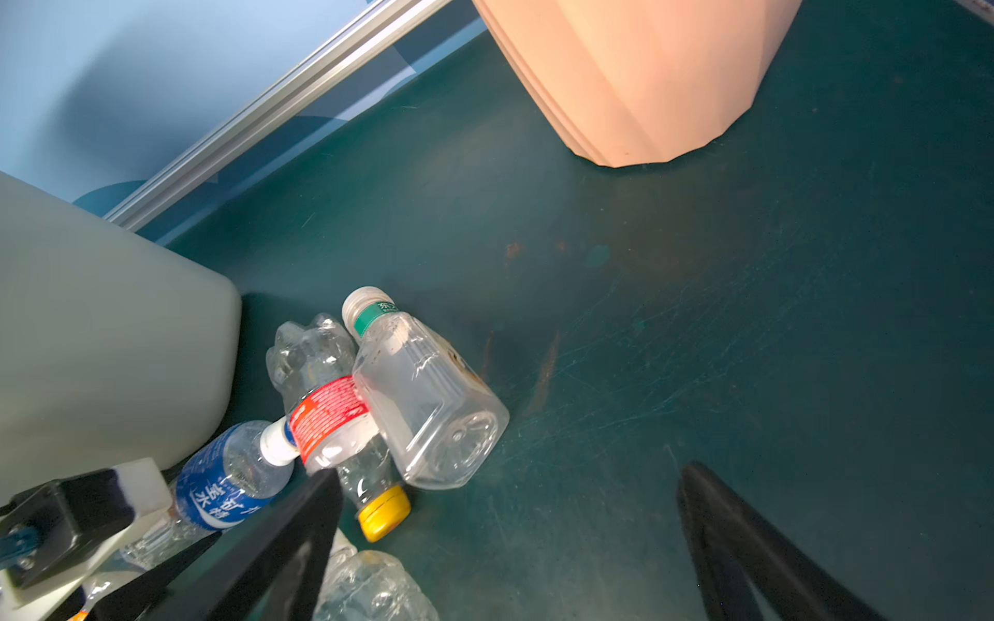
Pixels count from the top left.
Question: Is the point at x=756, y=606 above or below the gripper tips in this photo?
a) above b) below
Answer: b

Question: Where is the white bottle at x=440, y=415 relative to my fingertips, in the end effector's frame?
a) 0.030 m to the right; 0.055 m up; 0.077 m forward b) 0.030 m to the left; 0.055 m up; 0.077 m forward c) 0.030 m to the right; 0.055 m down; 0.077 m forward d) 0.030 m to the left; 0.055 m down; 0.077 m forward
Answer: d

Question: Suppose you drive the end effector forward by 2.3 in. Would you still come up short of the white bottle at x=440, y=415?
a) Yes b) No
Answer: a

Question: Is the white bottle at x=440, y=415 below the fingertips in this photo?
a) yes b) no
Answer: b

